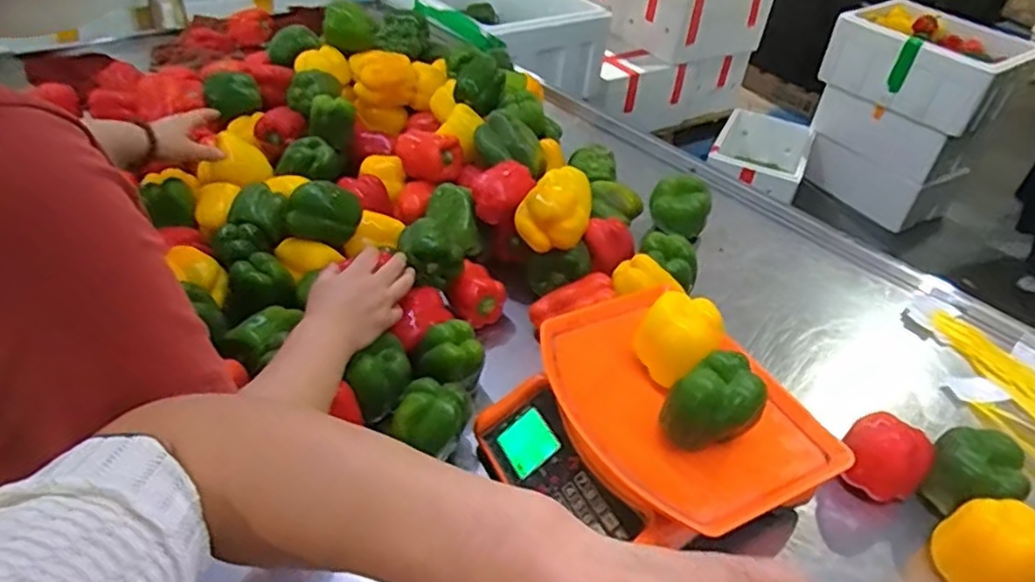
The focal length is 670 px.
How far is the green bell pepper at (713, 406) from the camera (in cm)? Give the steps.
Edges: (667, 441), (756, 374)
Actual span ≈ 10.2 cm
Span in the image = sqrt((756 - 667)^2 + (441 - 374)^2) = 111 px
Distance from the camera = focal length * actual span / span in the image = 670 * 10.2 / 111 = 61.6 cm
